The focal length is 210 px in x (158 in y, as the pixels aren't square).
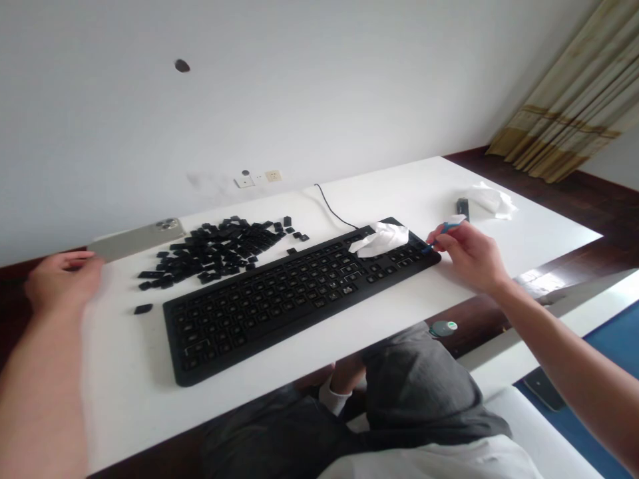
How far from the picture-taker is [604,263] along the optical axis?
3.206ft

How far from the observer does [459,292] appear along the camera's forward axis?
0.299 meters

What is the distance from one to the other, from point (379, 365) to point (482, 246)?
14.99 inches

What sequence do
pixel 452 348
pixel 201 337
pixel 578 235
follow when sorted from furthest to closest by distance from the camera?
pixel 452 348 → pixel 578 235 → pixel 201 337

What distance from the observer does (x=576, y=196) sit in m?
1.270

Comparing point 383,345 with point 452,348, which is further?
point 452,348

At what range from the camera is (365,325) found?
282mm

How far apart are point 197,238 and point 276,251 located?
0.168 m

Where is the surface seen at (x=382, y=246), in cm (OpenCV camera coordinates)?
(10.3, 1.5, 32.8)

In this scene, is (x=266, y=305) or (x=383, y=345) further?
(x=383, y=345)

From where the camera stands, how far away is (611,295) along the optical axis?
500 millimetres

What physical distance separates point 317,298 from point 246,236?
0.219m

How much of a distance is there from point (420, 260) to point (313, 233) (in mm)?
209

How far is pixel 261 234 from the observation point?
0.426 metres

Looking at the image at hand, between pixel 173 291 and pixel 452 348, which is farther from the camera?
pixel 452 348

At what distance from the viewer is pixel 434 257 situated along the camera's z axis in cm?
33.5

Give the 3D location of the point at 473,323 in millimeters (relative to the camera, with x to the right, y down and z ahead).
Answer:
(682, 487, 841)

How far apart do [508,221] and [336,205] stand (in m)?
0.367

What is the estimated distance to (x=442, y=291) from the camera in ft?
0.990

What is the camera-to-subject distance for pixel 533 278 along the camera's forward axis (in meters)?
0.987

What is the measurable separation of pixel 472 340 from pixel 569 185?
1700 mm

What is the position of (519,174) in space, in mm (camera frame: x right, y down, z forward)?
(1729, -737, 1596)

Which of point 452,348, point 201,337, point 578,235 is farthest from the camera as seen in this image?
point 452,348
